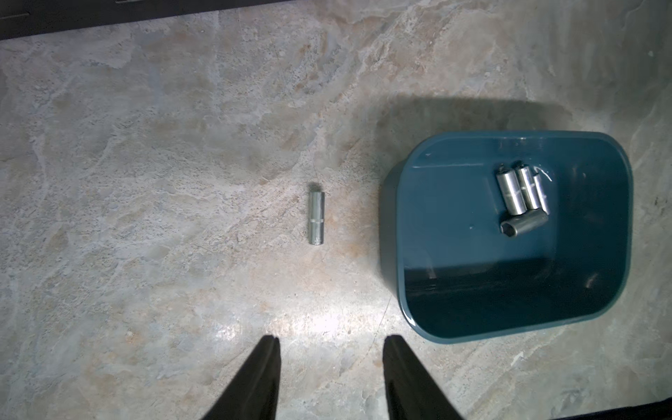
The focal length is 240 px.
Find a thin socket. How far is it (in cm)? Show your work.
Position in the image: (316, 212)
Edges: (315, 244), (317, 191)
Size in the image = sqrt((317 - 315)**2 + (244 - 191)**2) = 53 px
Actual size ~ 4.7 cm
Depth = focal length * actual size / size in the image = 240 * 4.7 / 53 = 21.3 cm
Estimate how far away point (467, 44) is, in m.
0.257
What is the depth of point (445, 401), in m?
0.063
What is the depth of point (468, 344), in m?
0.275
